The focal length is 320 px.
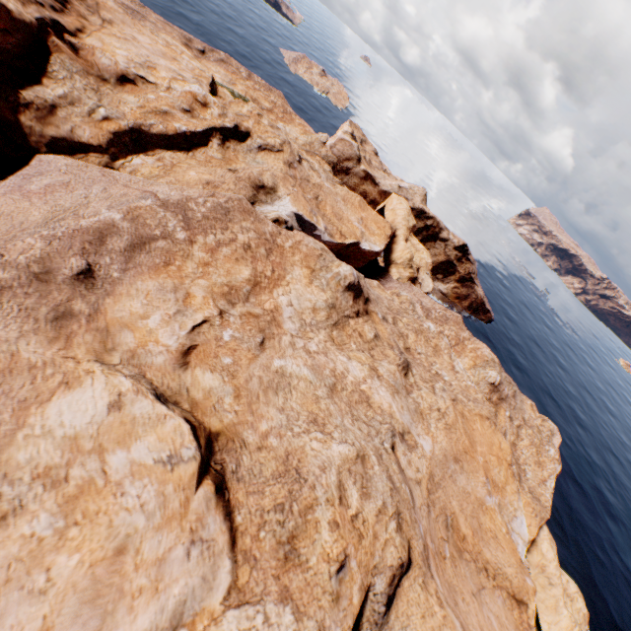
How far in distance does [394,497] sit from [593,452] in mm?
75223

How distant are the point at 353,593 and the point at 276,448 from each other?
669cm

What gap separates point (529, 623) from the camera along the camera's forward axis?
1906 centimetres

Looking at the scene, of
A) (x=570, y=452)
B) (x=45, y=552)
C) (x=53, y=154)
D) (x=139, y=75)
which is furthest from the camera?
(x=570, y=452)

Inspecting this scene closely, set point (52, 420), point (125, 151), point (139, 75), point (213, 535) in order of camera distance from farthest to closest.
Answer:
point (139, 75), point (125, 151), point (213, 535), point (52, 420)

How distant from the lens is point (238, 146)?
35.8 meters

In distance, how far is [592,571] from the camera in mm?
43094

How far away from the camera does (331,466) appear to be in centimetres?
1562

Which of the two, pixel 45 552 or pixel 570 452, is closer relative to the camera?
pixel 45 552

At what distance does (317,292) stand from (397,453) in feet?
43.8

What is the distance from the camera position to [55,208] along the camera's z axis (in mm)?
18359

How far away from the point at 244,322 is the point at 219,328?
1751 millimetres

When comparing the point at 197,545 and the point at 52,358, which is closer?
the point at 197,545

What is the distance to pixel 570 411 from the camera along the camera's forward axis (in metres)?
71.5

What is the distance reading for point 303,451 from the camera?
15.7 metres

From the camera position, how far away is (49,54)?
24.5 metres

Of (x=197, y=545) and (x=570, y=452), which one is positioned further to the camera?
(x=570, y=452)

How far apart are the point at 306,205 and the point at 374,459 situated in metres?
25.5

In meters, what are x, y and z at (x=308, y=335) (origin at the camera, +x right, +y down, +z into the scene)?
(-0.55, 1.51, 23.58)

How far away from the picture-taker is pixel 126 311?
16.3m

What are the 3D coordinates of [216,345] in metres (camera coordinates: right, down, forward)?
(-5.83, 1.77, 18.56)

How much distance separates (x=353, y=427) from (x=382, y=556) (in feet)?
20.5

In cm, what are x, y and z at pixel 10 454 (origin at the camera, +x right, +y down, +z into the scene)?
(-1003, 455, 1037)
